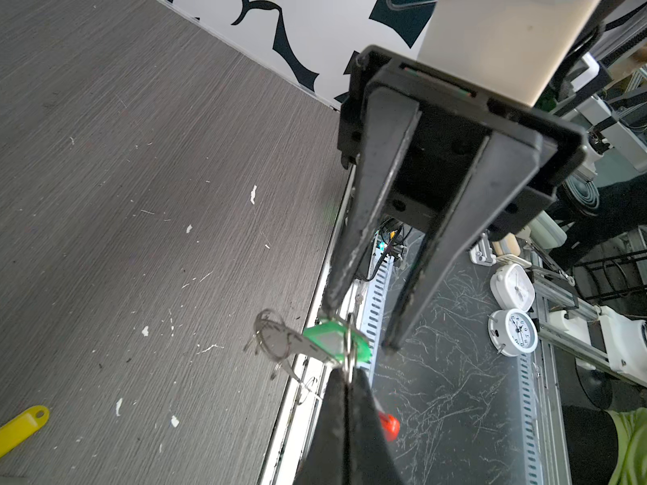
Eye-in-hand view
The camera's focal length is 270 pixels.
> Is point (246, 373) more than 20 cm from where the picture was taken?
yes
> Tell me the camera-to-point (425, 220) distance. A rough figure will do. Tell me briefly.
14 cm, roughly.
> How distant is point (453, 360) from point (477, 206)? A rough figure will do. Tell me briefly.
My estimate is 49 cm.
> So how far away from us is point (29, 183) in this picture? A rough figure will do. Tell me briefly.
The depth is 37 cm.
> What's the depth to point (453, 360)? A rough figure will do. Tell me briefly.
It's 49 cm away.
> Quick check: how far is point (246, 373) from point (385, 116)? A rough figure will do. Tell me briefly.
Just about 37 cm.
